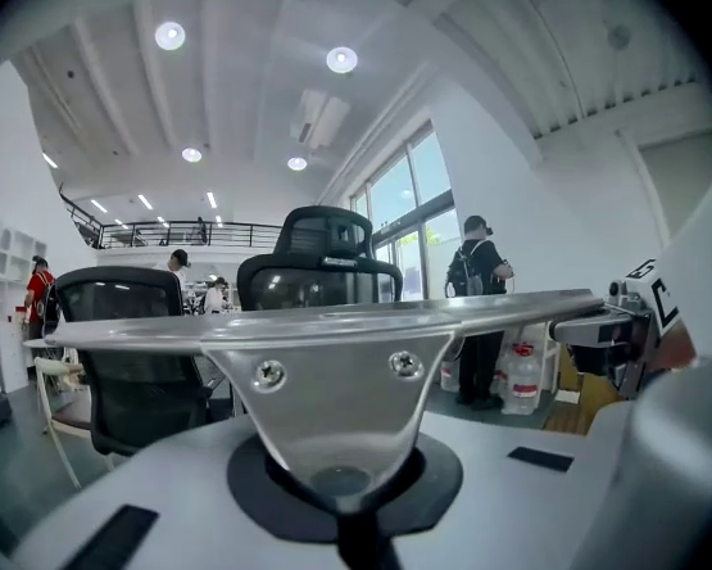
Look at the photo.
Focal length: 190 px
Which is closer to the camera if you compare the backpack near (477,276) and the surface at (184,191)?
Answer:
backpack near (477,276)
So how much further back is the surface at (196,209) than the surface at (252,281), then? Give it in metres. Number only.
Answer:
3.84
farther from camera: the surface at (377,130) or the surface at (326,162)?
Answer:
surface at (326,162)
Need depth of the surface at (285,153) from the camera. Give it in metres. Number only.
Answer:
4.70
